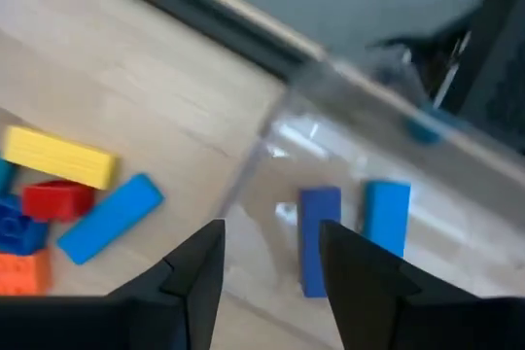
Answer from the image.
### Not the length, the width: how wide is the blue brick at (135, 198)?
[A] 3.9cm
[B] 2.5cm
B

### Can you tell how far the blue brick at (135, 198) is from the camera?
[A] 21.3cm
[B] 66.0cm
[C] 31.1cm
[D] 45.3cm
A

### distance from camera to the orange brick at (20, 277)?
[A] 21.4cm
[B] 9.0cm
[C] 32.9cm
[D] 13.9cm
A

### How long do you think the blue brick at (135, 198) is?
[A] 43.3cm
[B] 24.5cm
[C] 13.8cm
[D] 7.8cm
D

